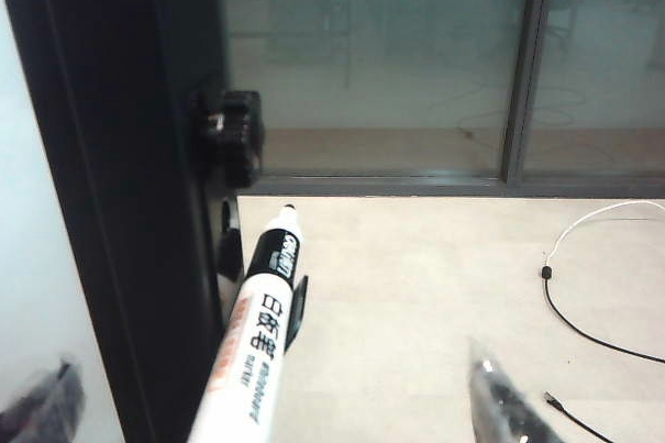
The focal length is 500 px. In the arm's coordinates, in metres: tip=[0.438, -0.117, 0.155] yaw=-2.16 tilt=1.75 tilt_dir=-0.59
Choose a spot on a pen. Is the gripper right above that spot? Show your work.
Pen: pixel (253, 345)
Spot straight below the gripper: (274, 413)
Gap right in the image ≈ -0.007 m
Gap up in the image ≈ 0.017 m
Image right, in the arm's axes = (cos(yaw), sin(yaw)) = (cos(-2.16), sin(-2.16)) = (-0.556, -0.831)
Image up, in the arm's axes = (-sin(yaw), cos(yaw)) = (0.831, -0.556)
Move = gap right × image right + gap up × image up = -0.007 × (-0.556, -0.831) + 0.017 × (0.831, -0.556) = (0.018, -0.004) m
Goal = tip + move = (0.438, -0.117) + (0.018, -0.004) = (0.456, -0.121) m
Length of the move = √(0.018² + (-0.004)²) = 0.018 m
Lined up (within 0.02 m)? 0.018 < 0.02, so yes
